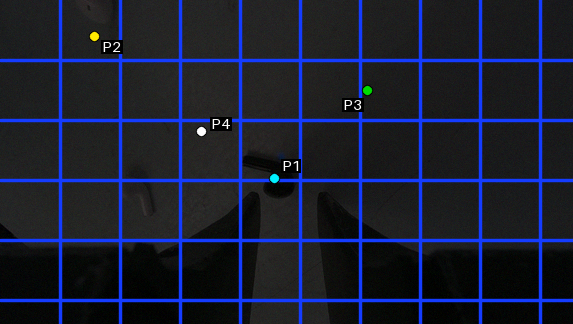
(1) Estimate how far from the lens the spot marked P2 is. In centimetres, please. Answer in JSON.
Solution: {"value_cm": 15.6}
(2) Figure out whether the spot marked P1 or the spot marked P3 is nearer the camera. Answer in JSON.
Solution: {"value": "spot marked P3"}
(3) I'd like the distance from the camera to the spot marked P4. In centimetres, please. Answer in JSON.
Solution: {"value_cm": 16.0}
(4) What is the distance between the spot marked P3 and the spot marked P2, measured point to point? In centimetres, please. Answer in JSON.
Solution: {"value_cm": 14.8}
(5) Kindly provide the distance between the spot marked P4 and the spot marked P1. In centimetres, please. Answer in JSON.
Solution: {"value_cm": 4.9}
